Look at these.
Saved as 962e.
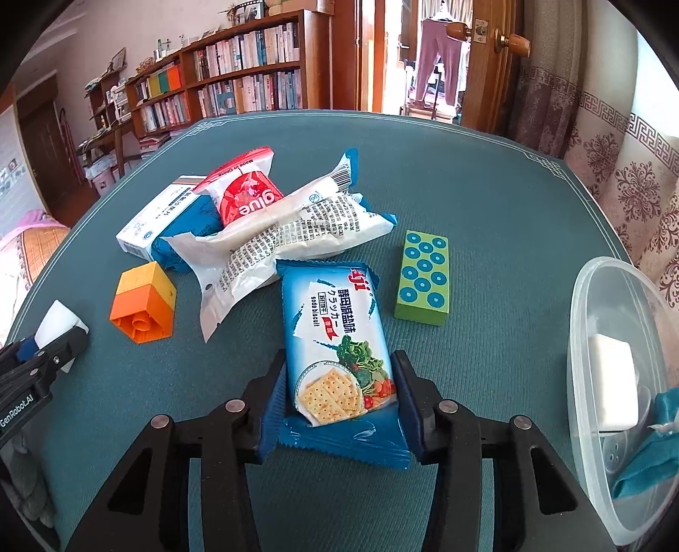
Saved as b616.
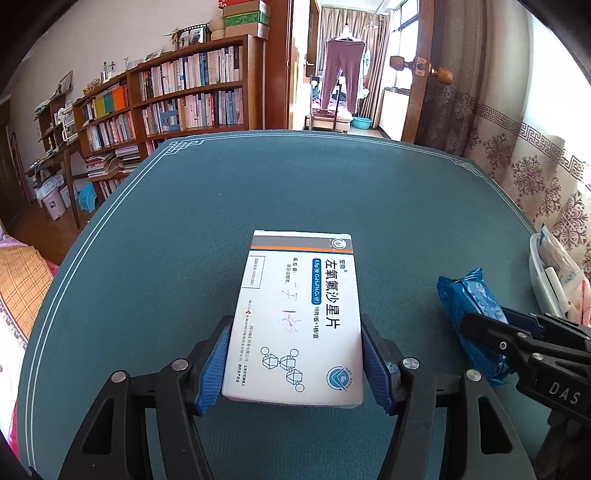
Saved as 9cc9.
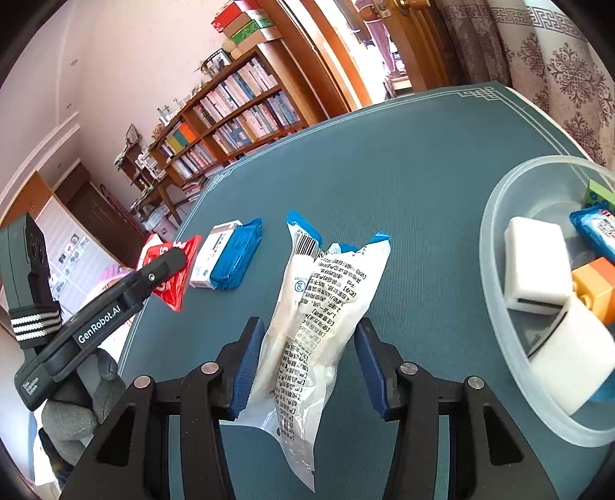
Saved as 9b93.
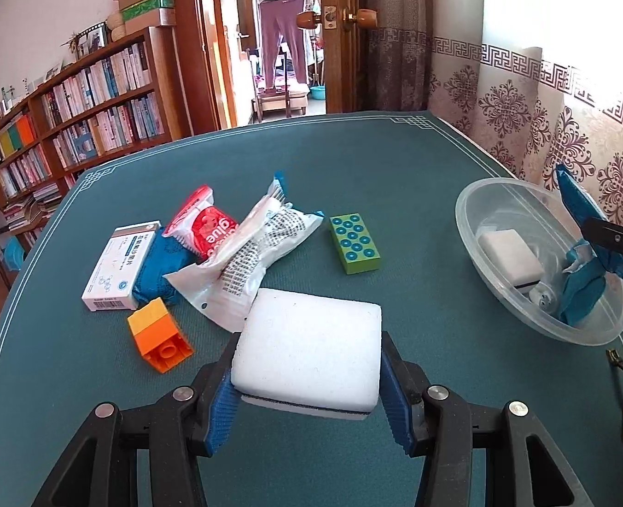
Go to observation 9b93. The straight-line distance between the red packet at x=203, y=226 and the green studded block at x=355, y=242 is thirteen centimetres.
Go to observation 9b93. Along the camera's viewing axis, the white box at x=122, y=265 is twenty-three centimetres out.
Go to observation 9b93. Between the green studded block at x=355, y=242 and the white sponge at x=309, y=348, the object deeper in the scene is the green studded block.
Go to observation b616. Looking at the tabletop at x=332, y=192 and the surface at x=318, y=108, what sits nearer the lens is the tabletop at x=332, y=192.
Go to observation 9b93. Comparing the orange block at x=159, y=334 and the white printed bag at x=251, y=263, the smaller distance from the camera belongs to the orange block.
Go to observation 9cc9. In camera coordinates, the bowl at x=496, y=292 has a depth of ten centimetres.
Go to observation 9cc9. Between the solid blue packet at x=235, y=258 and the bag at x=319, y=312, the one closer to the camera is the bag.
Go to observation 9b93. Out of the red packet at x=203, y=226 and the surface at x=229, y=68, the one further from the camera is the surface at x=229, y=68.
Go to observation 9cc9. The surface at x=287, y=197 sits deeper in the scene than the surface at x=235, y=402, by twenty-six centimetres.
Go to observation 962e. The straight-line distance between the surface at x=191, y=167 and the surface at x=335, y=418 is thirty-five centimetres.
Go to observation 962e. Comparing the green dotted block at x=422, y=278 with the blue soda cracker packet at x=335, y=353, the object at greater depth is the green dotted block.
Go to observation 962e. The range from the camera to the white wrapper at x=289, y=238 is fourteen centimetres.
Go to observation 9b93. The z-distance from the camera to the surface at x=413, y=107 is seventy-eight centimetres.
